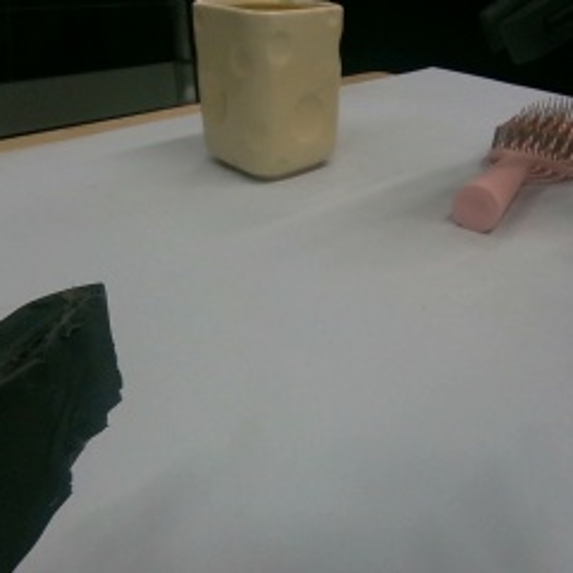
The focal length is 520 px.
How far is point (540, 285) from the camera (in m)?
0.273
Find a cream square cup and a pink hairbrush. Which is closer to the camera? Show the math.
Cream square cup: at (268, 56), depth: about 32.2 cm
Pink hairbrush: at (543, 142), depth: about 38.8 cm
Comparison: 32.2 < 38.8
Answer: cream square cup
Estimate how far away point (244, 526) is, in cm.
15.6
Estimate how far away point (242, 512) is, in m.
0.160
